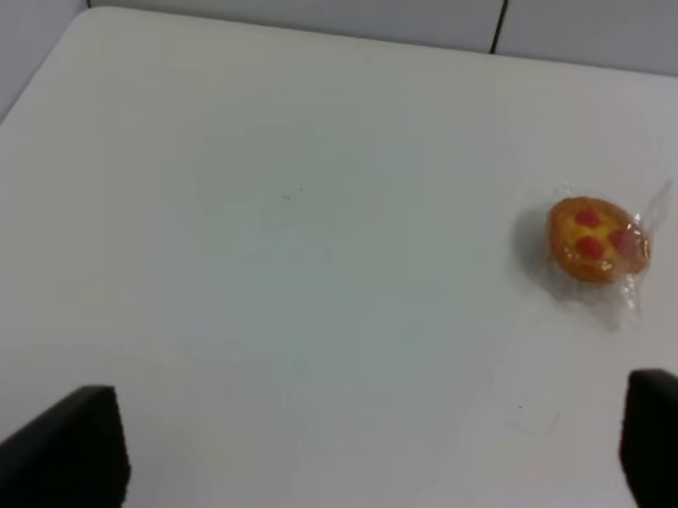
Calculate the distance from pixel (65, 132) to pixel (190, 325). Measure in inches. 7.5
30 inches: is pixel (219, 384) farther than that from the camera? No
Estimate the distance from the camera to pixel (413, 453). Measure in inches. 13.1
how far away is pixel (190, 325) from the camera in this shot
Measure in inches. 14.5
What distance separates pixel (354, 139) from pixel (219, 384) in inches? 8.8
Give me the depth of pixel (65, 132). Measure in inches. 18.1
